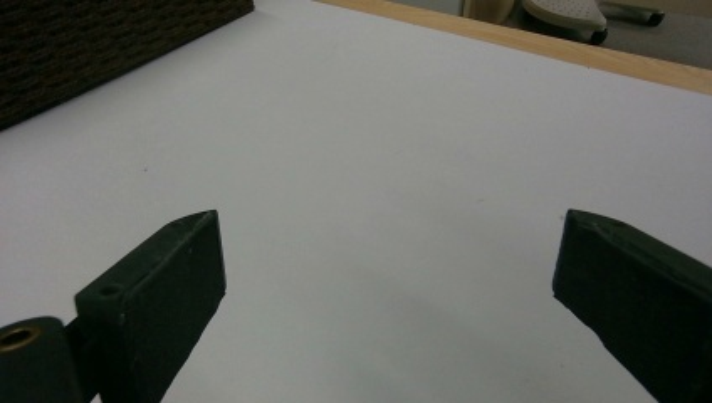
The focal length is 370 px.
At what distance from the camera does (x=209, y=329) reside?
0.20 meters

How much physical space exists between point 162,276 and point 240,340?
0.15 meters

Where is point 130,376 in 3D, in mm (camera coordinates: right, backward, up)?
(-37, -60, -29)

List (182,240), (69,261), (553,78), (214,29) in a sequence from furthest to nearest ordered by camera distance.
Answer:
(214,29), (553,78), (69,261), (182,240)

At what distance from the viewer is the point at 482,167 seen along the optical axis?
0.27 meters

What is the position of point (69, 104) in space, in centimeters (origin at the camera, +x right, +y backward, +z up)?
(-29.3, -37.1, 9.9)

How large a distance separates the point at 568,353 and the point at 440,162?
15.1 centimetres

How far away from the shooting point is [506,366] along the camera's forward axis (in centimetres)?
17.9

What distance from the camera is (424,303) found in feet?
0.67

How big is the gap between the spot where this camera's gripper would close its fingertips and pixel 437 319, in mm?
108

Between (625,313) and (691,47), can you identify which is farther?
(691,47)

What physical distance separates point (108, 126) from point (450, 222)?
0.32 m

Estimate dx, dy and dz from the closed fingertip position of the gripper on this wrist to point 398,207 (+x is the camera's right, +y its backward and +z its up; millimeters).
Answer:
(21, -140, 2)

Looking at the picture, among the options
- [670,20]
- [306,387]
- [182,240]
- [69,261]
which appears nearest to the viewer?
[182,240]

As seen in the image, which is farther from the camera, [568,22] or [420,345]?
[568,22]

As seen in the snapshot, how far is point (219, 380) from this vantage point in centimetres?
18.4

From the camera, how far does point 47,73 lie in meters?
0.35

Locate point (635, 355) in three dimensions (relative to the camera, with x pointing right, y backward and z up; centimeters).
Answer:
(5.7, -7.3, -3.1)

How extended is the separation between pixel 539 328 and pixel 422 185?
0.12 metres

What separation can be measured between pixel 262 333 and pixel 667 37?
2.07 meters

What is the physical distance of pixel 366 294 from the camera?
0.689 feet

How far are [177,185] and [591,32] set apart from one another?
187.3 cm

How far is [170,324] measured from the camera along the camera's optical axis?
0.07 meters

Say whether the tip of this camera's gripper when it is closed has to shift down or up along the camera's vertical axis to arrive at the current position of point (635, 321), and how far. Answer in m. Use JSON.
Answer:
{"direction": "down", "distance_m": 0.018}

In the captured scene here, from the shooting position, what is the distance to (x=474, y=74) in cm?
36.1

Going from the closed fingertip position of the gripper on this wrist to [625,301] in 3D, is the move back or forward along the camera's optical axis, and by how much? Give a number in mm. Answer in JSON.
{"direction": "back", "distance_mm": 38}

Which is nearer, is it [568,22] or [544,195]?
[544,195]
